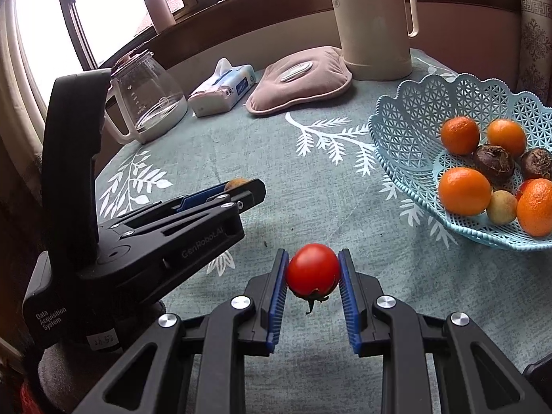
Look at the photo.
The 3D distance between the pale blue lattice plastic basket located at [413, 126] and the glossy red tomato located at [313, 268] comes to 7.3 in.
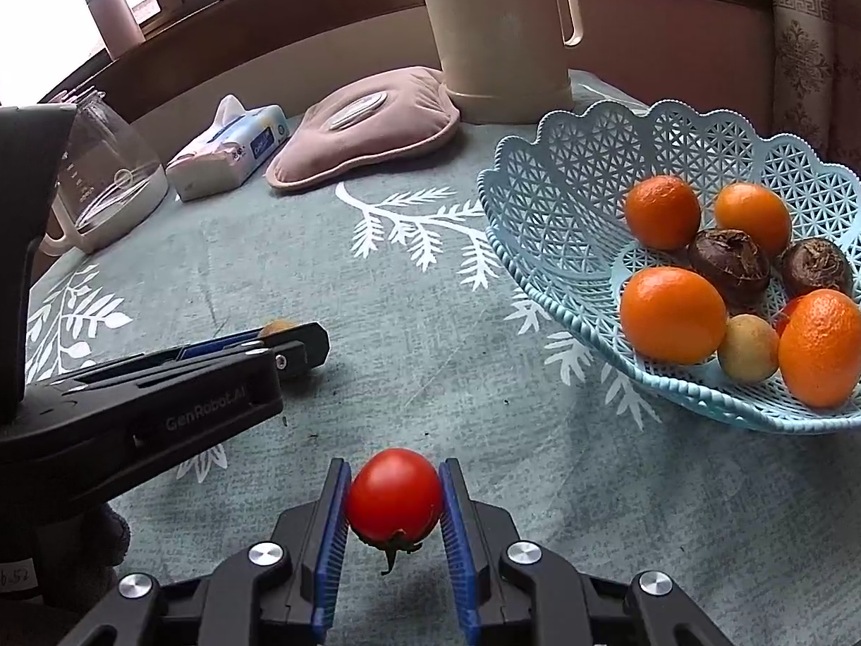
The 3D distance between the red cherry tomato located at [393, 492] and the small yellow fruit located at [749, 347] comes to 5.2 in.
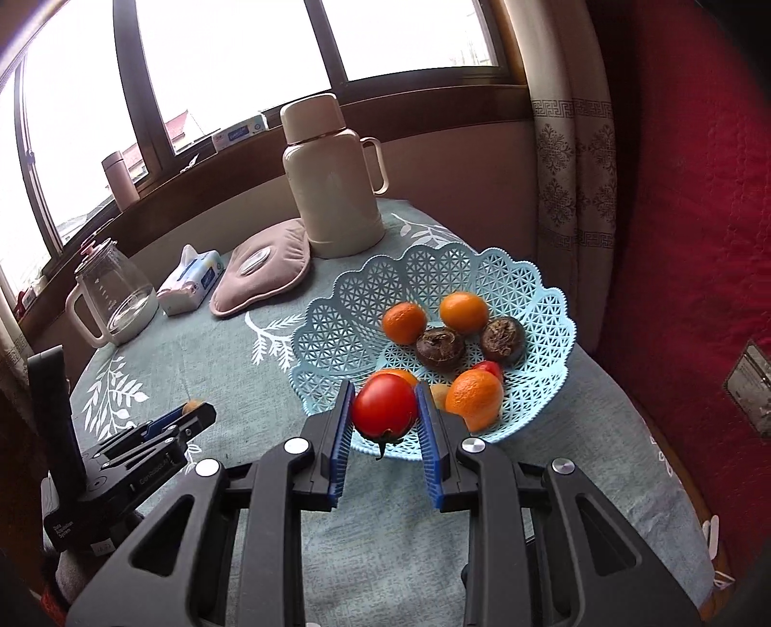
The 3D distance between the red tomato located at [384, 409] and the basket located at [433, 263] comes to 8.7 in.
